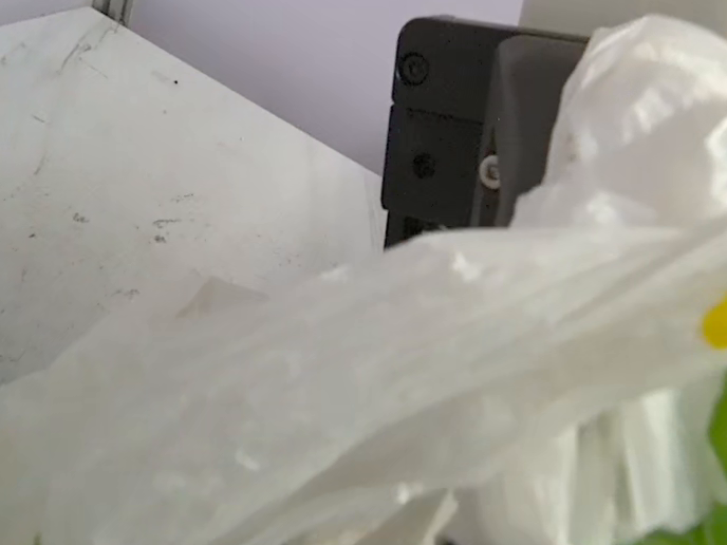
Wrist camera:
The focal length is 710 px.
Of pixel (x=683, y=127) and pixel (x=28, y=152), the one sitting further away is pixel (x=28, y=152).
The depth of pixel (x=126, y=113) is 62.5 centimeters.
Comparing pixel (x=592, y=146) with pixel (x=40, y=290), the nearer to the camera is pixel (x=592, y=146).
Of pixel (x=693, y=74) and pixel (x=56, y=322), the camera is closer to pixel (x=693, y=74).
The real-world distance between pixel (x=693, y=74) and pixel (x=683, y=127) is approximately 1.1 centimeters.
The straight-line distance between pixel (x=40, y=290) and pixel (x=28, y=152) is 14.3 centimeters.
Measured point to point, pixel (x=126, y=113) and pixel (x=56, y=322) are 25.4 centimeters apart.
